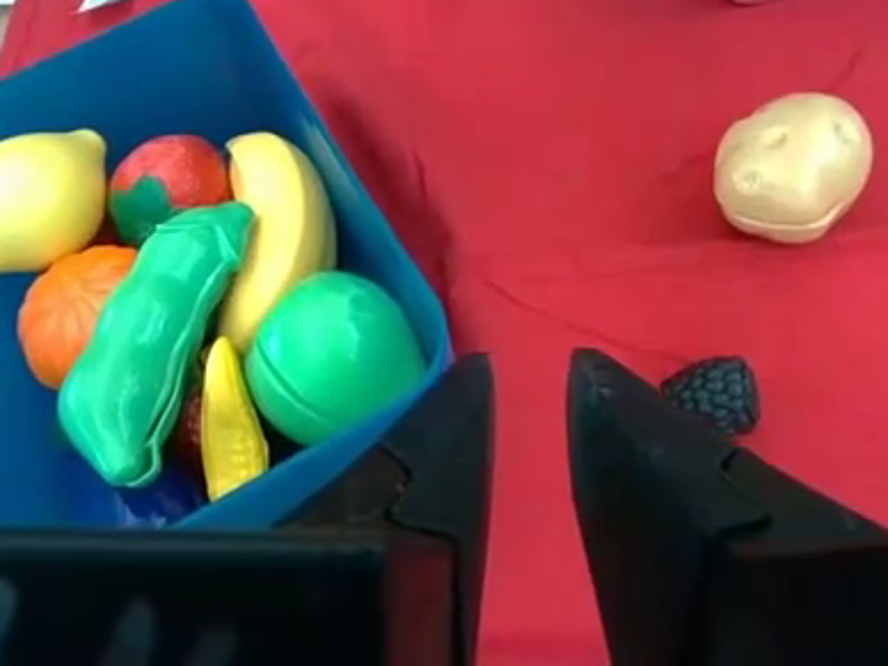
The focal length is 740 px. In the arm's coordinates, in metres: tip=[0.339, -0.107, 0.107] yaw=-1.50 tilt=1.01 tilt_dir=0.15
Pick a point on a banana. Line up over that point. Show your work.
Banana: at (234, 440)
Spot straight below the gripper: (538, 588)
Error right in the image ≈ -0.080 m
Error up in the image ≈ 0.034 m
Image right, in the arm's axes = (cos(yaw), sin(yaw)) = (cos(-1.50), sin(-1.50)) = (0.071, -0.997)
Image up, in the arm's axes = (-sin(yaw), cos(yaw)) = (0.997, 0.071)
Move = error right × image right + error up × image up = -0.080 × (0.071, -0.997) + 0.034 × (0.997, 0.071) = (0.028, 0.082) m
Target = tip + move = (0.339, -0.107) + (0.028, 0.082) = (0.367, -0.025) m
Distance to move = √(0.028² + 0.082²) = 0.087 m
Lined up to begin with (within 0.02 m)? 0.087 ≥ 0.02, so no
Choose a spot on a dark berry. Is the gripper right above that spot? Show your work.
Dark berry: at (710, 390)
Spot straight below the gripper: (538, 588)
Error right in the image ≈ 0.051 m
Error up in the image ≈ 0.046 m
Image right, in the arm's axes = (cos(yaw), sin(yaw)) = (cos(-1.50), sin(-1.50)) = (0.071, -0.997)
Image up, in the arm's axes = (-sin(yaw), cos(yaw)) = (0.997, 0.071)
Move = error right × image right + error up × image up = 0.051 × (0.071, -0.997) + 0.046 × (0.997, 0.071) = (0.049, -0.048) m
Target = tip + move = (0.339, -0.107) + (0.049, -0.048) = (0.388, -0.155) m
Distance to move = √(0.049² + (-0.048)²) = 0.069 m
Lined up (within 0.02 m)? 0.069 ≥ 0.02, so no
